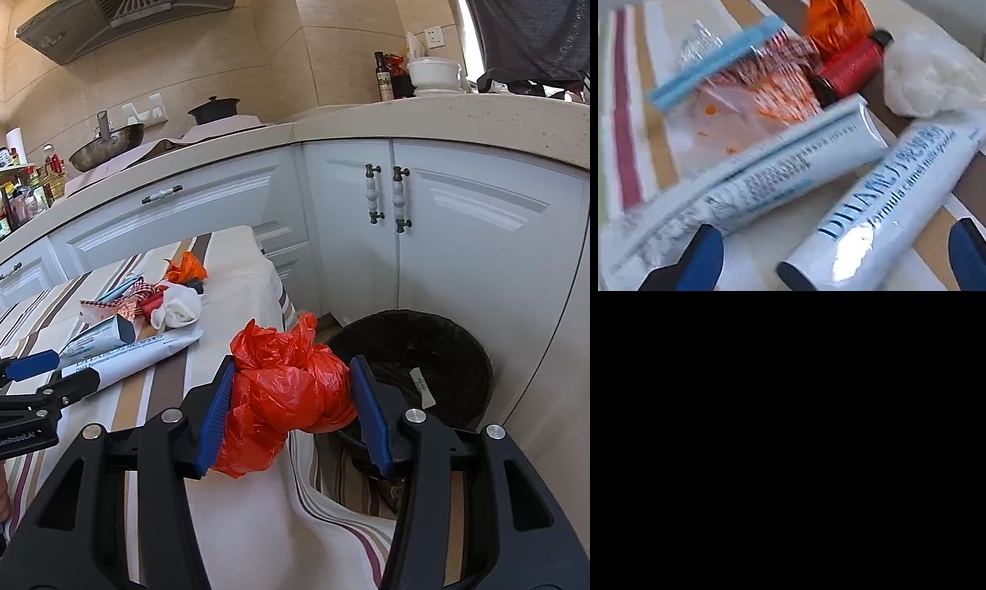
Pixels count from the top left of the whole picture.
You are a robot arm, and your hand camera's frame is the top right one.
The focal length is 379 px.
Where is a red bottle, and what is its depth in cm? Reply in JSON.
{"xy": [848, 74], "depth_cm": 20.1}
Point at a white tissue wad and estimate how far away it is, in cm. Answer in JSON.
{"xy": [925, 77], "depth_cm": 17.5}
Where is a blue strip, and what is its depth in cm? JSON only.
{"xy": [718, 65], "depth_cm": 19.3}
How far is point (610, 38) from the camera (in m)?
0.299
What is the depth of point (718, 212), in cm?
12.9
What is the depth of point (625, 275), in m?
0.127
